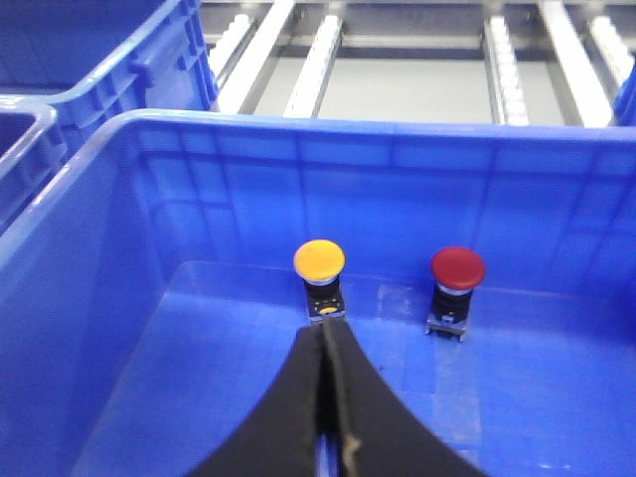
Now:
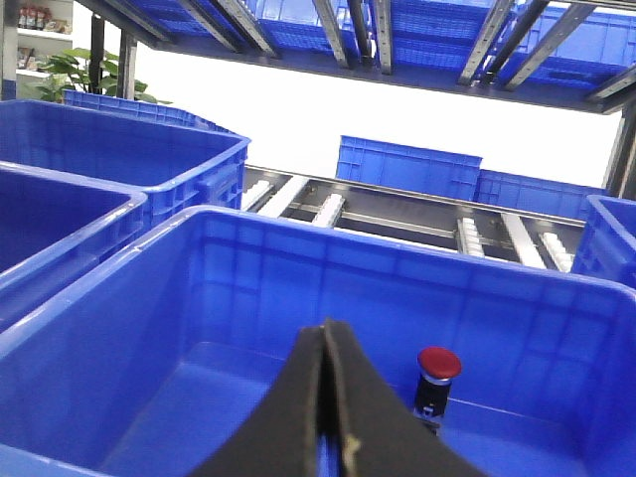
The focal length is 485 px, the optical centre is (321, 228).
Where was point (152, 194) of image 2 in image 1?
[67, 102]
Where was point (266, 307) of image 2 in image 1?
[245, 220]
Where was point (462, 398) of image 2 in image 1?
[492, 286]
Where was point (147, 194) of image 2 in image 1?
[58, 106]
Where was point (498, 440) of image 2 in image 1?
[534, 333]
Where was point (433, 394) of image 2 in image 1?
[452, 303]
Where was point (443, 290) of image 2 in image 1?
[458, 176]
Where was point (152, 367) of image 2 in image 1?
[124, 317]
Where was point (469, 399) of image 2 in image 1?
[499, 286]
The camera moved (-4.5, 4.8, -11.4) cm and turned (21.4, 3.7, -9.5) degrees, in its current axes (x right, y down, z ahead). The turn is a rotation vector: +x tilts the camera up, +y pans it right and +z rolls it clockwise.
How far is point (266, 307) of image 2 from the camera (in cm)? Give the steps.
In image 1: (245, 220)
Lens distortion: small
With the camera's turn undone = (245, 220) rotated by (-21.4, -3.7, 9.5) degrees = (193, 392)
Disparity in y = 392 - 307 = 85 px
Pixels from centre = 392 - 228 = 164 px
Depth = (focal length × move down - pixels from centre × move ahead) / disparity = (485 × 4.8 - 164 × (-11.4)) / 85 = (2328 - (-1869.6)) / 85 = 4197.6 / 85 = 49.4 cm
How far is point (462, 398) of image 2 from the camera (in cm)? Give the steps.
In image 1: (492, 286)
Lens distortion: small
With the camera's turn undone = (492, 286) rotated by (-21.4, -3.7, 9.5) degrees = (449, 514)
Disparity in y = 514 - 398 = 116 px
Pixels from centre = 514 - 228 = 286 px
Depth = (focal length × move down - pixels from centre × move ahead) / disparity = (485 × 4.8 - 286 × (-11.4)) / 116 = (2328 - (-3260.4)) / 116 = 5588.4 / 116 = 48.2 cm
